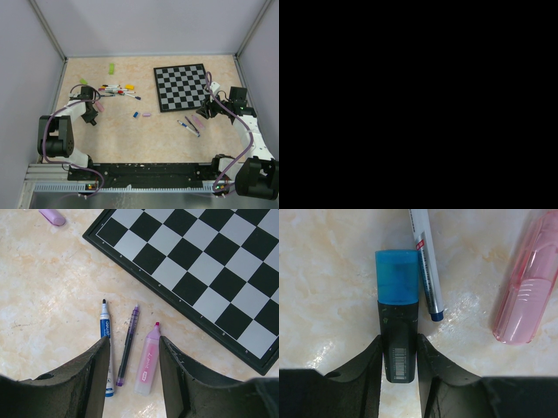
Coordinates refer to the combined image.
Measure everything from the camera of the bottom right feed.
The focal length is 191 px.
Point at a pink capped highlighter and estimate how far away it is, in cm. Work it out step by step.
Position in the image: (534, 278)
Opposite edges: (514, 269), (554, 284)
Span in pixels = √((554 - 514)² + (284 - 269)²) = 43 px
Physical span ≈ 2.6 cm
Depth = focal length · physical span / span in pixels = 191 · 2.6 / 43 = 11.5 cm
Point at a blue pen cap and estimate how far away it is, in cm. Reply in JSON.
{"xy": [397, 276], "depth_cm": 11.5}
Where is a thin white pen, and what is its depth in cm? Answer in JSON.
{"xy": [426, 261], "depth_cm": 11.7}
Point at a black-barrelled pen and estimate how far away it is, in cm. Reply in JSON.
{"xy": [401, 340], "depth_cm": 13.7}
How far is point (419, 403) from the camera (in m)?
0.184
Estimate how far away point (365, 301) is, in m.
0.140
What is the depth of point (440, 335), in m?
0.150
